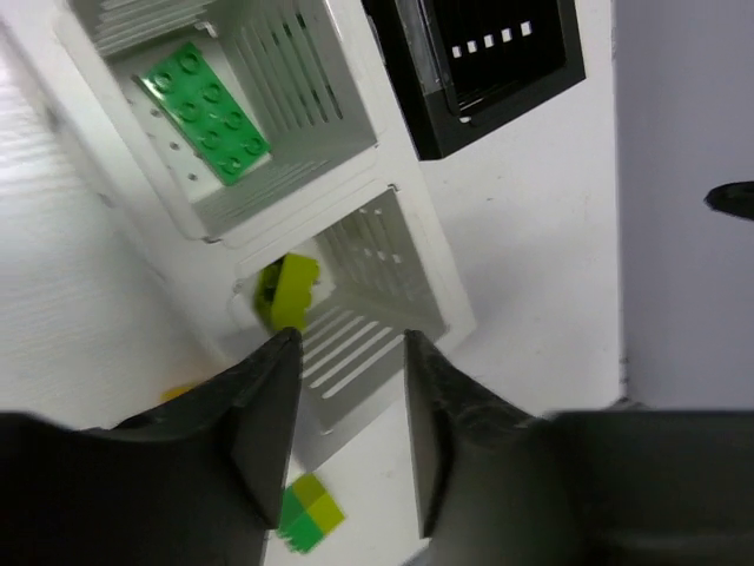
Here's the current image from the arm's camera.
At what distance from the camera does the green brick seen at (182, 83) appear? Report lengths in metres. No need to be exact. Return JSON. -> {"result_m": 0.22}
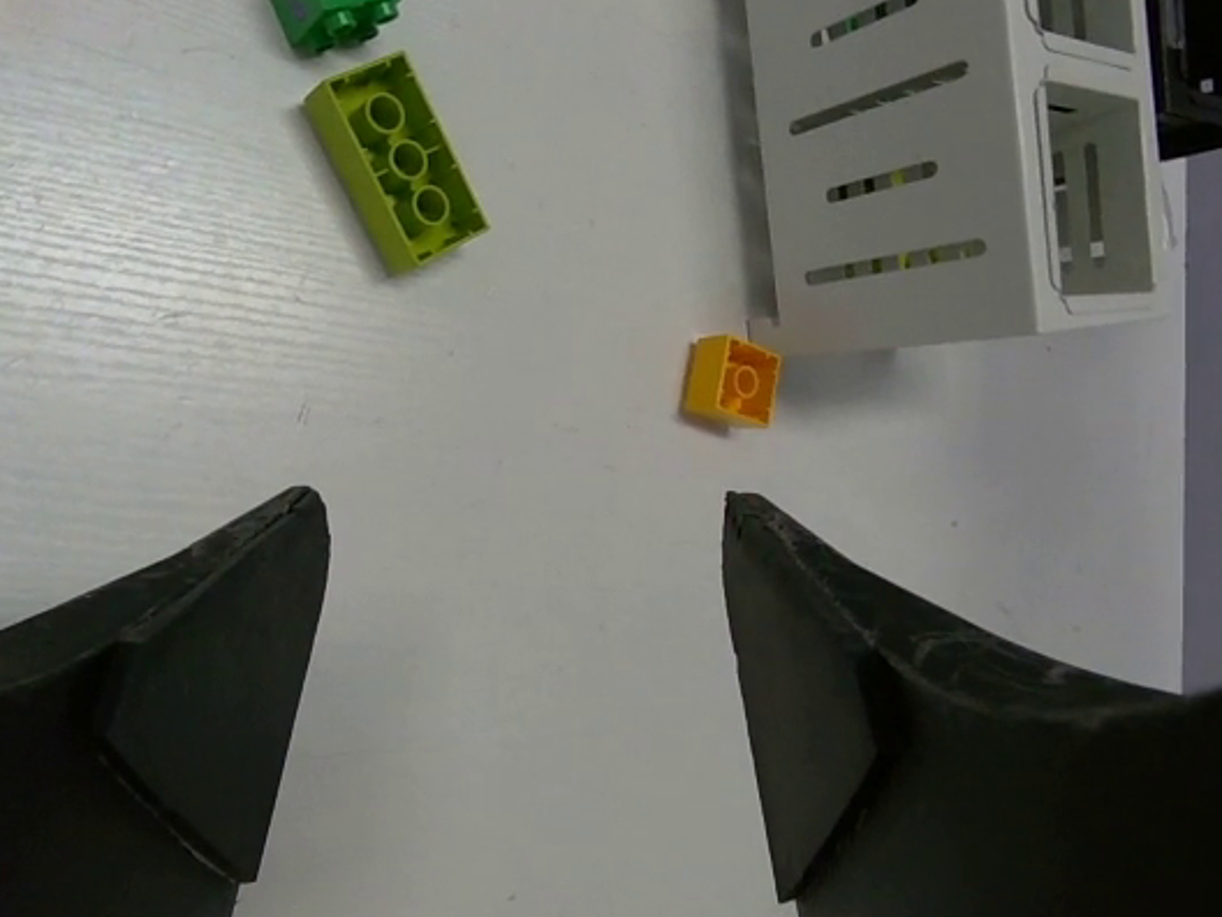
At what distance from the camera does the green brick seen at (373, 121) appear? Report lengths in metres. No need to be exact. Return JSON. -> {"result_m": 0.29}
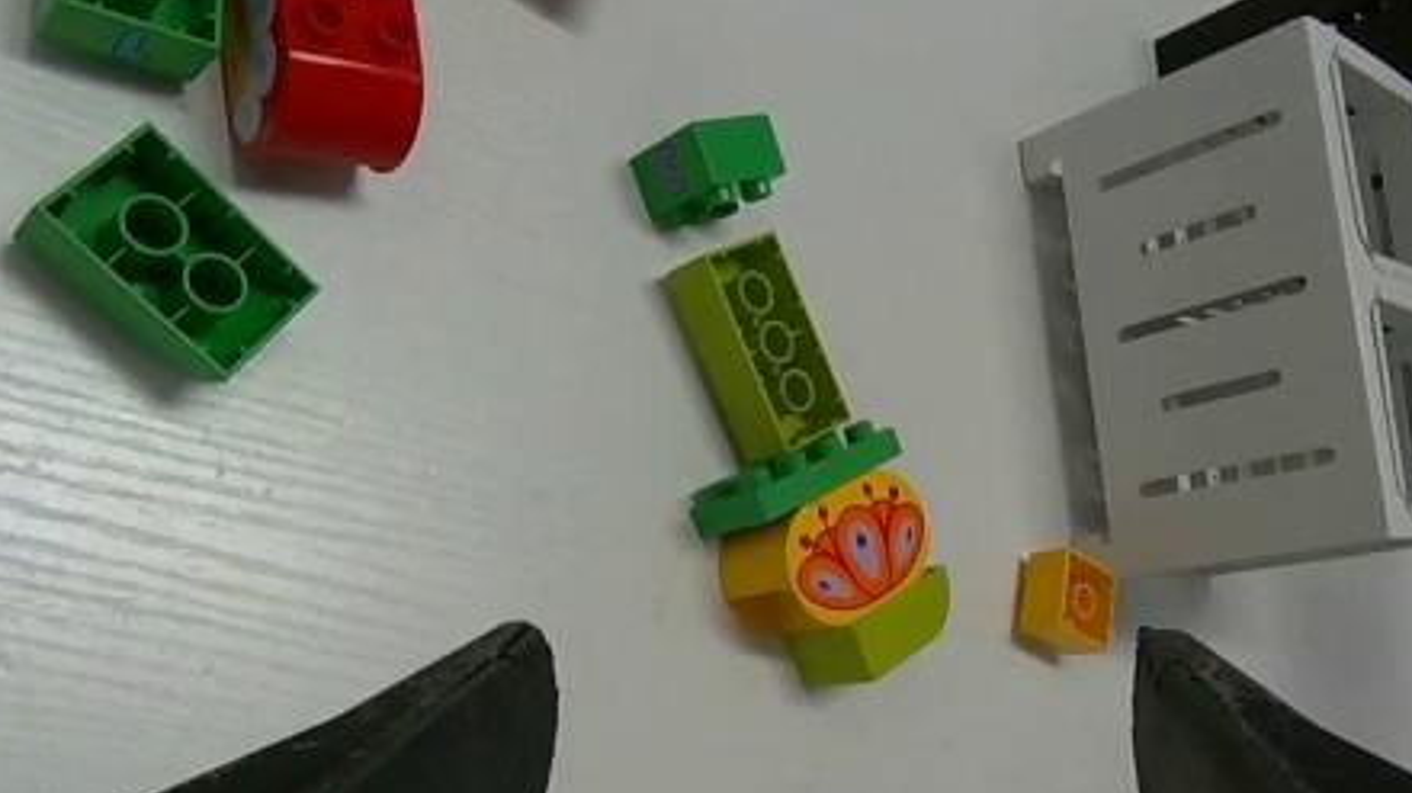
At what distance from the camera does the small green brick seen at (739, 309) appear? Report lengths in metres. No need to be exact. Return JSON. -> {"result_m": 0.38}
